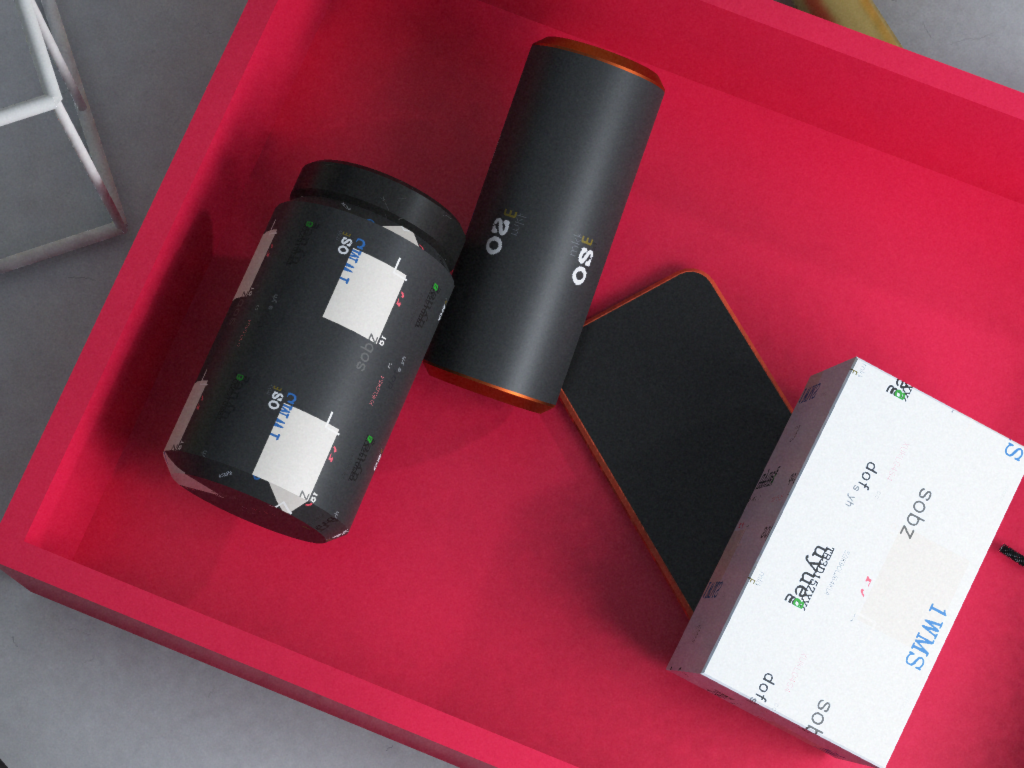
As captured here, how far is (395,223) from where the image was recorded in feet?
2.43

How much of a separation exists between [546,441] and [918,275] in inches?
6.40

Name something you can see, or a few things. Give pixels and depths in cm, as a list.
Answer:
- box (850, 562): 72.0 cm
- jar (318, 352): 72.1 cm

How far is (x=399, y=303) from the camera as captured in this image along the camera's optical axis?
2.412 ft

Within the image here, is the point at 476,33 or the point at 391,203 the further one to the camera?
the point at 476,33

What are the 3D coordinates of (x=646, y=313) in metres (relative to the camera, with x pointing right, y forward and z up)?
(0.052, 0.812, 0.027)

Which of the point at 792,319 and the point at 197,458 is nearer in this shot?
the point at 197,458

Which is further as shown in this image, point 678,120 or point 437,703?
point 678,120

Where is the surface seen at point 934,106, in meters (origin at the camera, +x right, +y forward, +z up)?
(0.159, 0.784, 0.104)

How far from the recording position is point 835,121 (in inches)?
32.67

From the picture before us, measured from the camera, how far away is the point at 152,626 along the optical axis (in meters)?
0.72

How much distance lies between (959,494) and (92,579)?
0.30m

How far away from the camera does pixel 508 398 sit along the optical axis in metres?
0.76

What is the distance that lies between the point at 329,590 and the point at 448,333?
0.11 m

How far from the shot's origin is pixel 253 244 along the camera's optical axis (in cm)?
82.7

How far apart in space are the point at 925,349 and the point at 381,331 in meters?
0.23

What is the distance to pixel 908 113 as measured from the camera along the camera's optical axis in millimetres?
798

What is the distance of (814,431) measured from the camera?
732 mm
